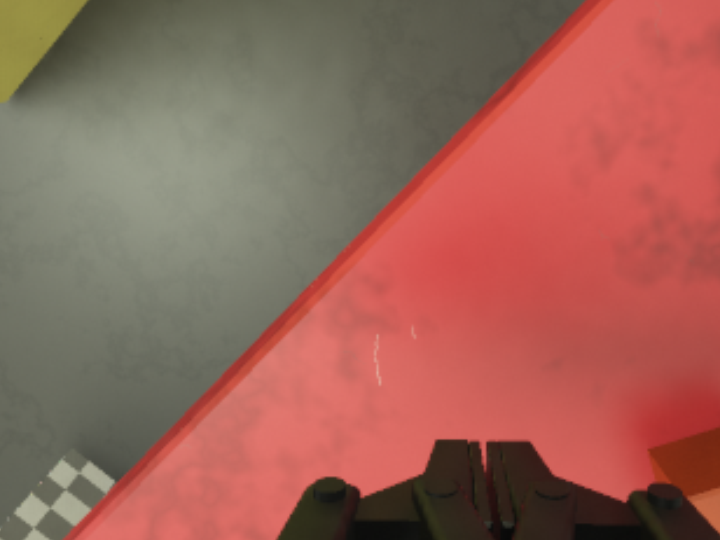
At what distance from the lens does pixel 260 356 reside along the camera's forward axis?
0.199 m

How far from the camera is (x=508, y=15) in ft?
2.468

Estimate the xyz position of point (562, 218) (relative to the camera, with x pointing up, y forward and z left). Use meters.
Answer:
(0.013, 0.187, -0.050)

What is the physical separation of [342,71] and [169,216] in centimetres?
23.3

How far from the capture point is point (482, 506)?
0.334 ft

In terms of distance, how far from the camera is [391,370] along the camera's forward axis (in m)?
0.197

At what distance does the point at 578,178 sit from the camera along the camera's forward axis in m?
0.184

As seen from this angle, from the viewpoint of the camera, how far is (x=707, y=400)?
0.642 feet

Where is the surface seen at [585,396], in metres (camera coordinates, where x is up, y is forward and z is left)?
(-0.033, 0.197, -0.060)

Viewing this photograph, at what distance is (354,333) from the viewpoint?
196 mm

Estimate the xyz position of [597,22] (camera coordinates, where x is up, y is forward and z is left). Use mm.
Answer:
(57, 176, -55)

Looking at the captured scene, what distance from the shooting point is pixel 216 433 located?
20.4 cm

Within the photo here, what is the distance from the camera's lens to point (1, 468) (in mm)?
885

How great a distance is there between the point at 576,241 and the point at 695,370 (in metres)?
0.048
